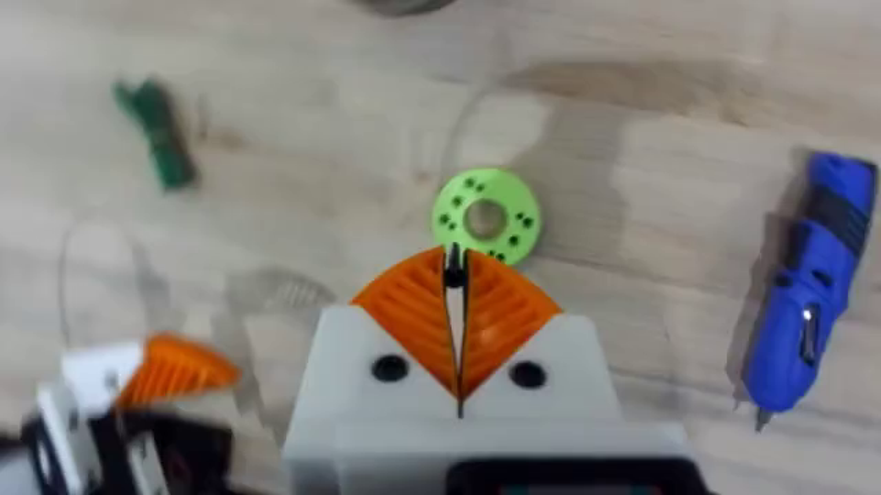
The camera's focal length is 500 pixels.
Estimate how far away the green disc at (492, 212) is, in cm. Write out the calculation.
True size ≈ 8.9 cm
Edges: (437, 197), (540, 226)
Size in pixels = √((540 - 437)² + (226 - 197)²) = 107 px
Depth = focal length · true size / size in pixels = 500 · 8.9 / 107 = 41.6 cm
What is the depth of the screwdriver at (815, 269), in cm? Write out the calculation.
True size ≈ 22.5 cm
Edges: (768, 421), (851, 157)
Size in pixels = √((851 - 768)² + (421 - 157)²) = 277 px
Depth = focal length · true size / size in pixels = 500 · 22.5 / 277 = 40.6 cm
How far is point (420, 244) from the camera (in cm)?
45.0
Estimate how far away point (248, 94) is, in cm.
43.7
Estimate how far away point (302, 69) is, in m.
0.428
